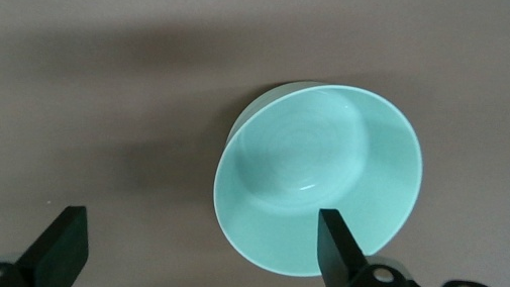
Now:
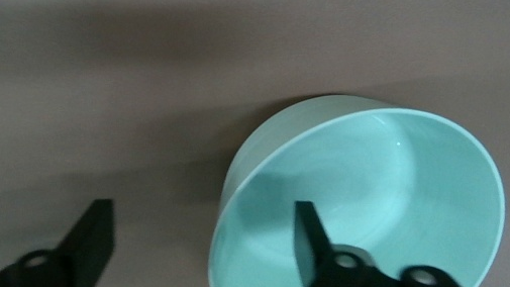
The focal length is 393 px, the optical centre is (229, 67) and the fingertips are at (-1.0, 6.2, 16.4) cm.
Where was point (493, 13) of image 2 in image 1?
[425, 25]
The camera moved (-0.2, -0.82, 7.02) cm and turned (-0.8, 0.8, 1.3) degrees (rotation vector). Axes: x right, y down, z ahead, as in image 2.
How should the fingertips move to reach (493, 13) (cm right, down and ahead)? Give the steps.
Match in image 1: (425, 25)
Lens distortion: small
With the camera's turn undone = (425, 25) rotated by (0.8, -0.8, -1.3) degrees = (417, 15)
Shift in x = 417 − 493 = -76 px
Pixels from centre = 417 − 229 = 188 px
Depth = (focal length × move right − pixels from centre × move ahead) ÷ shift = (393 × (-0.2) − 188 × 7.02) ÷ (-76) = (-78.6 − 1319.76) ÷ (-76) = -1398.36 ÷ (-76) = 18.4 cm
Right of the camera = (x − centre x) × depth ÷ focal length = (493 − 229) × 18.4 ÷ 393 = 12.4 cm
Down from the camera = (y − centre y) × depth ÷ focal length = (13 − 67) × 18.4 ÷ 393 = -2.5 cm
Offset = (right, down, depth) − fingertips = (12.4, -2.5, 18.4) − (-1.0, 6.2, 16.4) = (13.4, -8.7, 2.0) cm
Between the fingers? no
